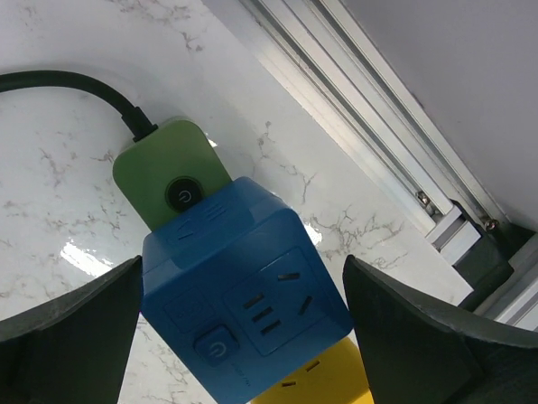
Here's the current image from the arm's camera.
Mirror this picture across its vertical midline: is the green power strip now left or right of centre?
Right.
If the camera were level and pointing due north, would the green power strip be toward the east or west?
West.
